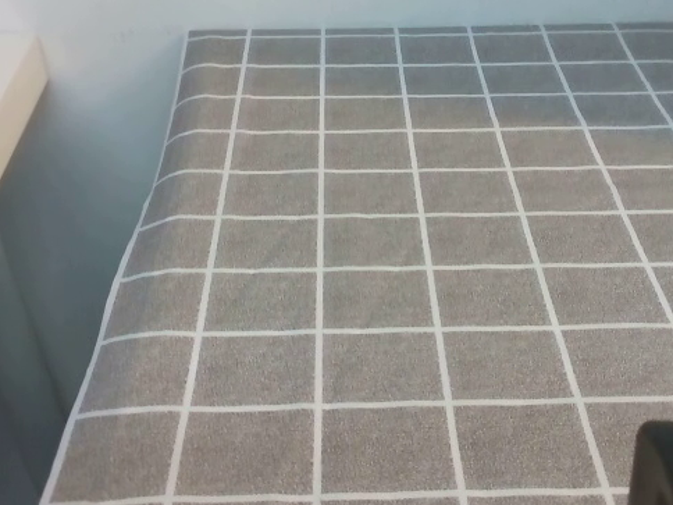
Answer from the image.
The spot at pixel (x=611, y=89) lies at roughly 20 inches from the camera.
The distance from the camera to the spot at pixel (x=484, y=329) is 14 inches.
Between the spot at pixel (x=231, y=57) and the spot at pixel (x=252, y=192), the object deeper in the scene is the spot at pixel (x=231, y=57).
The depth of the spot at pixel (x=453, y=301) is 14 inches.
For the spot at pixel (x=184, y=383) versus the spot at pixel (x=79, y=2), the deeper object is the spot at pixel (x=79, y=2).
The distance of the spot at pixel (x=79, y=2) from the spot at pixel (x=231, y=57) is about 4 inches.
